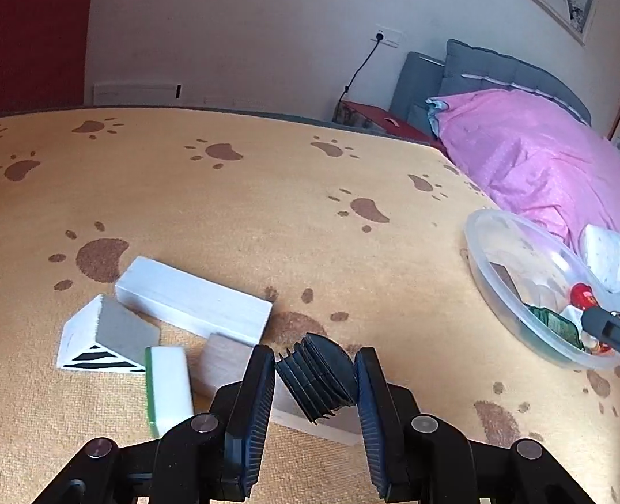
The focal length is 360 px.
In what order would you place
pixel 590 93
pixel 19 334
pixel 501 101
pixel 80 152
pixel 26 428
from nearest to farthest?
pixel 26 428 < pixel 19 334 < pixel 80 152 < pixel 501 101 < pixel 590 93

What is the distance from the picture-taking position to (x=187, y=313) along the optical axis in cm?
17.9

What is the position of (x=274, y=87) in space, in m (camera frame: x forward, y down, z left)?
(1.525, -0.766, 0.165)

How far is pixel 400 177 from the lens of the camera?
1.440 feet

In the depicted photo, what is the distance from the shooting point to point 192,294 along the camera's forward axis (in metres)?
0.19

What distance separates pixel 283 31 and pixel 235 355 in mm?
1581

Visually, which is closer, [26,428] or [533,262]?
[26,428]

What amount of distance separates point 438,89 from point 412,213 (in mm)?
1574

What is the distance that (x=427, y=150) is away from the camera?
58.2cm

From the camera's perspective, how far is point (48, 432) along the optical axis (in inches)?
4.57

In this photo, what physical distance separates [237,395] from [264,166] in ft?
0.98

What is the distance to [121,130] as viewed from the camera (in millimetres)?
348

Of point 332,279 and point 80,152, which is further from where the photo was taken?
point 80,152

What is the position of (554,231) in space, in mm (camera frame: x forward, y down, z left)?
(1025, -80, -846)

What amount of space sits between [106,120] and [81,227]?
214 mm

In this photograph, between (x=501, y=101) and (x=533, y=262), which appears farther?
(x=501, y=101)

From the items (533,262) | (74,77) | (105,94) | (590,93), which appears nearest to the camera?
(533,262)

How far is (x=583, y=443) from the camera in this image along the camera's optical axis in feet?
0.60

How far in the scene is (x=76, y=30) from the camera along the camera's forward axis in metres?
0.86

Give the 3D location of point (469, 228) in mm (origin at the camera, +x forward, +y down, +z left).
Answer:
(309, -23, -149)

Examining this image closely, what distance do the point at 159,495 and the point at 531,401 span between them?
0.26 metres

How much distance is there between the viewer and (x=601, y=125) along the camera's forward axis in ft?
8.04
